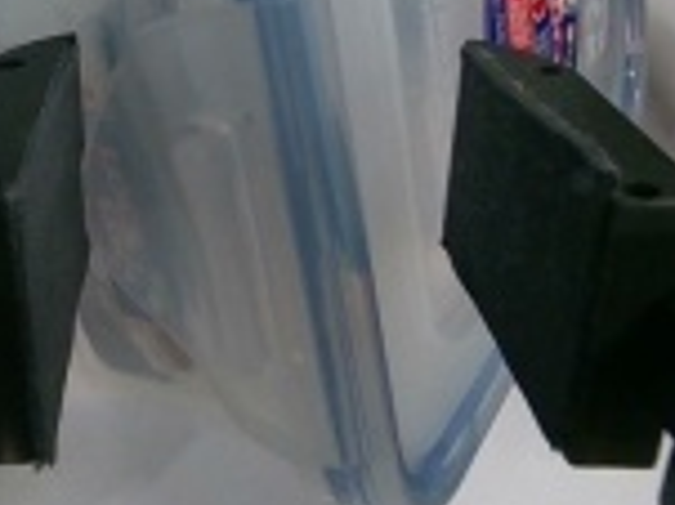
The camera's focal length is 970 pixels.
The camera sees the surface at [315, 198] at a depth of 10.3 centimetres.
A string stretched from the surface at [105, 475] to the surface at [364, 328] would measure 4.9 centimetres.
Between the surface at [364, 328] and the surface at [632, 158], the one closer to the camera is the surface at [632, 158].
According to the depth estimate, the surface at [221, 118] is 10.2 centimetres from the camera.
